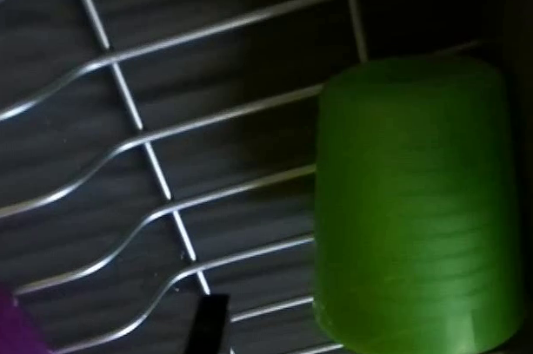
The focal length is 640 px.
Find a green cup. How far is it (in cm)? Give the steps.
Position in the image: (417, 224)
Opposite edges: (315, 215), (516, 205)
Span in the image = √((516 - 315)² + (215 - 205)²) = 201 px
True span ≈ 6.3 cm
Distance = focal length × true span / span in the image = 640 × 6.3 / 201 = 20.1 cm
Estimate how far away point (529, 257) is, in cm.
21.3
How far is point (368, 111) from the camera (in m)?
0.189
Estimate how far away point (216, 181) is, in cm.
25.5
